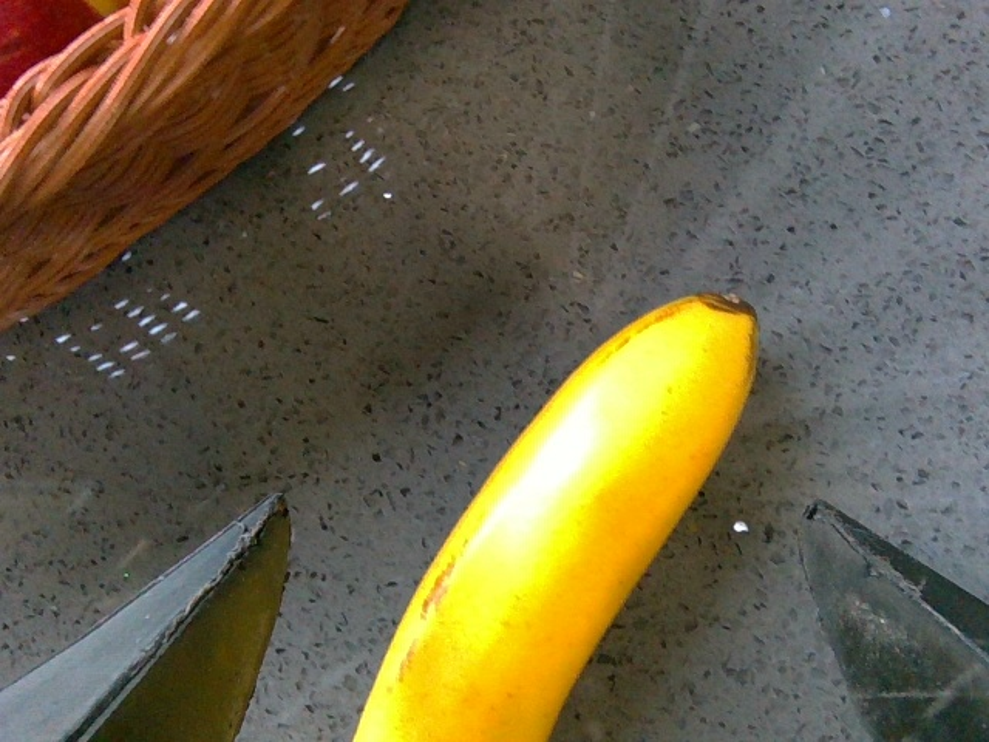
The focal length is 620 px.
**Along the approach axis only, how far from the fingertips to the wicker basket @ (125, 124) in cm? Reply in plain English.**
The forward offset of the wicker basket @ (125, 124) from the gripper's fingertips along the gripper's axis is 5.2 centimeters.

**Does the end effector have to travel left to line up with the wicker basket @ (125, 124)?**
Yep

